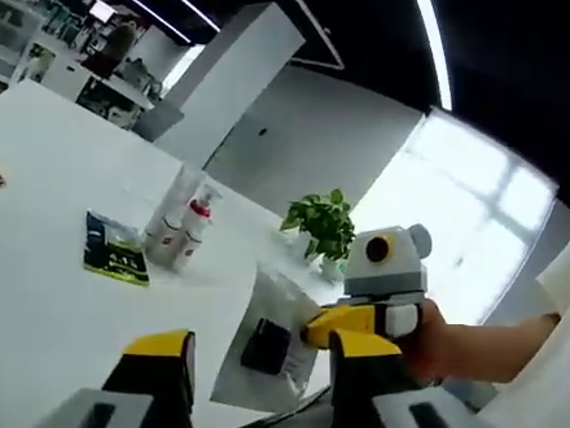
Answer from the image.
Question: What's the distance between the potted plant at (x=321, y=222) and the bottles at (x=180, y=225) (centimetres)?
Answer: Just about 82.8 centimetres.

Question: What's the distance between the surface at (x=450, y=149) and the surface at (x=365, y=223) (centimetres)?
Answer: Just about 120.2 centimetres.

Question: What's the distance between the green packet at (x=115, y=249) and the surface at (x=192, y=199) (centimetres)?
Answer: Just about 16.8 centimetres.

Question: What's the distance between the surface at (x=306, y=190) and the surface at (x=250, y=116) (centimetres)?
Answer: Just about 162.5 centimetres.

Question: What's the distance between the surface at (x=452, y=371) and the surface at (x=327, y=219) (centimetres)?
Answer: Just about 99.9 centimetres.

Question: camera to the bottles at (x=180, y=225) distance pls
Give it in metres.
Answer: Roughly 0.458 metres.

